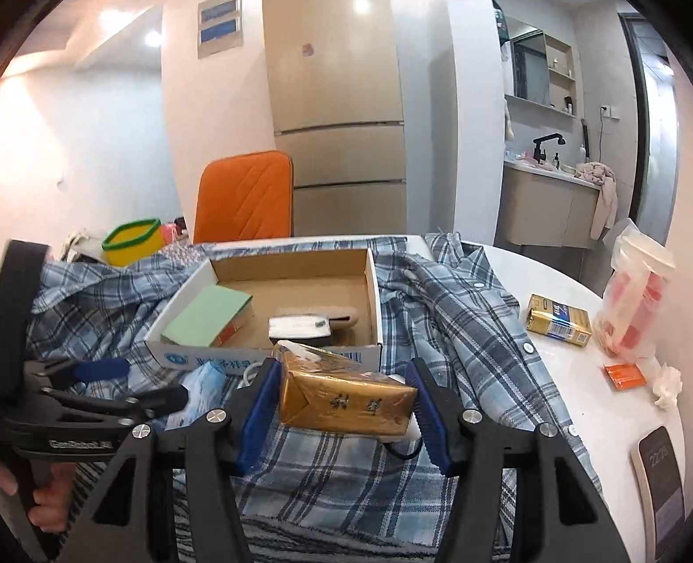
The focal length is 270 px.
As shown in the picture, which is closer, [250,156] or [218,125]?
[250,156]

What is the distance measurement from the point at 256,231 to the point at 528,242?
134.7 cm

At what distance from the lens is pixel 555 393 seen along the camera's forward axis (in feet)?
0.571

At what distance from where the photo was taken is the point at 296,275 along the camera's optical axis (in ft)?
1.240

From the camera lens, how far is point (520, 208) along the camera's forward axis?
1.107 meters

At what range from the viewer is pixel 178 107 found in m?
1.249

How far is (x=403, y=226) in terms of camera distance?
1143mm

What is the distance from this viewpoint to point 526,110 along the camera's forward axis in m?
1.165

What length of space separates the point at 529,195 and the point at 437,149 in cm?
54.9

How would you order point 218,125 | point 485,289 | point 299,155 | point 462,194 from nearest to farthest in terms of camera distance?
point 485,289 → point 299,155 → point 462,194 → point 218,125

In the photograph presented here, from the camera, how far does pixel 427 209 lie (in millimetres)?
1633

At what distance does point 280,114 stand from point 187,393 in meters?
1.076

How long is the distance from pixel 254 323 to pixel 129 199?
3.098 m

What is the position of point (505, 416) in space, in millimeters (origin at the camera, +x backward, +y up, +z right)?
(-151, -94, 114)

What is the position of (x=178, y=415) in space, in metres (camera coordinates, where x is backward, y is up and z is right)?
(-0.157, -0.099, -0.126)

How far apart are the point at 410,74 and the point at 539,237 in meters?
1.164

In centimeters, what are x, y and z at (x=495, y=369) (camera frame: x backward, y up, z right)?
(-18.7, -7.0, 12.1)

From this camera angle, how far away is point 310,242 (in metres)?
0.496

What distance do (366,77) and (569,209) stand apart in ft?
3.998

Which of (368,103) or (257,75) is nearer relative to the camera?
(368,103)

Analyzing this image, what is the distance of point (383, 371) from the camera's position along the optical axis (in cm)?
23.6

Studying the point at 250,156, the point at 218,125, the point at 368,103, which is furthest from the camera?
the point at 218,125
